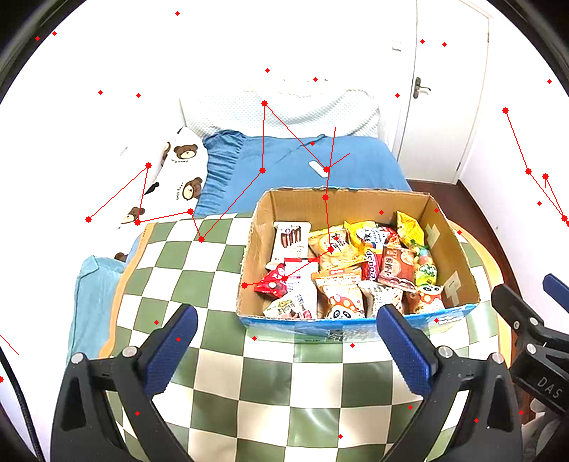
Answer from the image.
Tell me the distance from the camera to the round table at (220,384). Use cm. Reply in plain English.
About 27.7 cm.
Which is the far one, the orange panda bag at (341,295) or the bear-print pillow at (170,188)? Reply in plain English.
The bear-print pillow is deeper.
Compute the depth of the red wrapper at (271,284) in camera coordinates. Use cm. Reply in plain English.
The depth is 32.3 cm.
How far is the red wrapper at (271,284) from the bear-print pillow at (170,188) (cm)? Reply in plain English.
The distance is about 101.1 cm.
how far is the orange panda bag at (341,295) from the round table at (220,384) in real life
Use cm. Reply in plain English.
~23.9 cm
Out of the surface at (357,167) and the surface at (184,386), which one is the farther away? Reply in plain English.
It would be the surface at (357,167).
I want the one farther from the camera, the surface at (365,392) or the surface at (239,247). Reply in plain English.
That would be the surface at (239,247).
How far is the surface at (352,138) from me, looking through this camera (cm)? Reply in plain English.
Somewhere near 139.0 cm.
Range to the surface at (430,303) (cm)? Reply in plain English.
Close to 26.6 cm.
